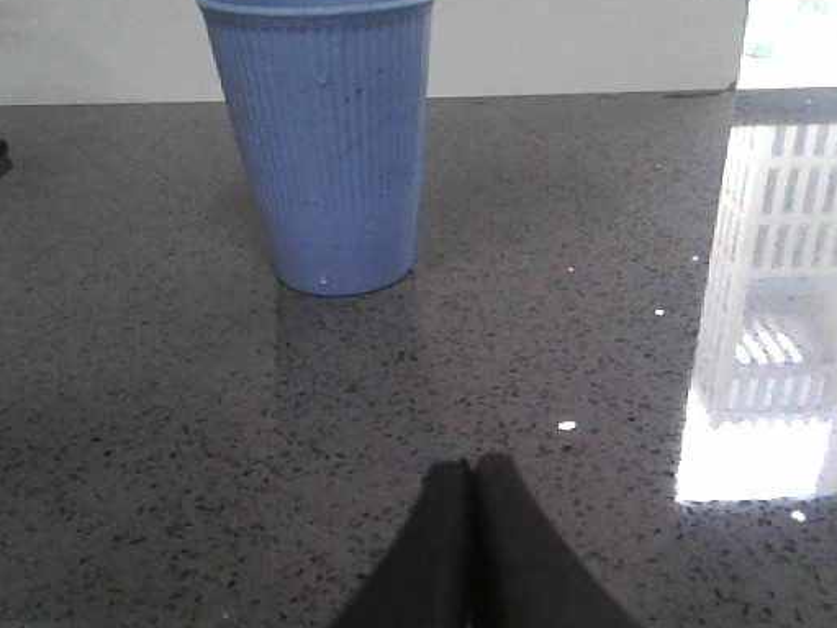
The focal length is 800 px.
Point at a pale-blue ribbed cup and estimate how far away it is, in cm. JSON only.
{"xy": [326, 127], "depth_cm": 26.1}
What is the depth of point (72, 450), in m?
0.229
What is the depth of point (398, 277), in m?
0.314
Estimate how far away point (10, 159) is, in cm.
44.7
